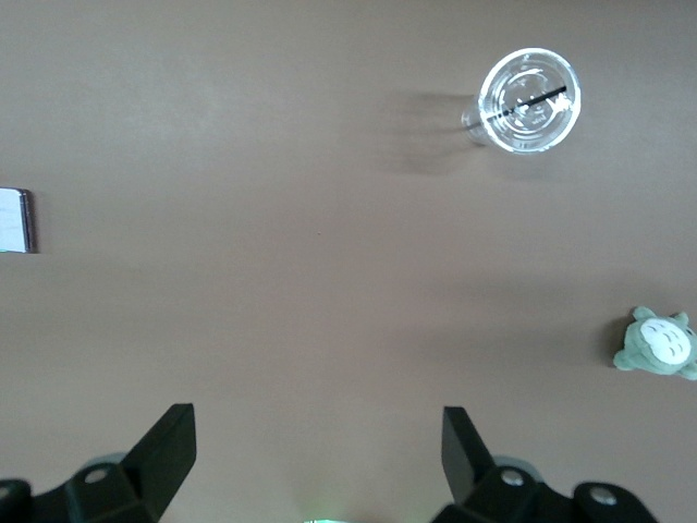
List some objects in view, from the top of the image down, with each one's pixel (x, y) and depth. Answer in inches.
clear drinking glass: [529, 101], 16.0 in
smartphone: [16, 232], 21.8 in
green plush toy: [653, 343], 21.4 in

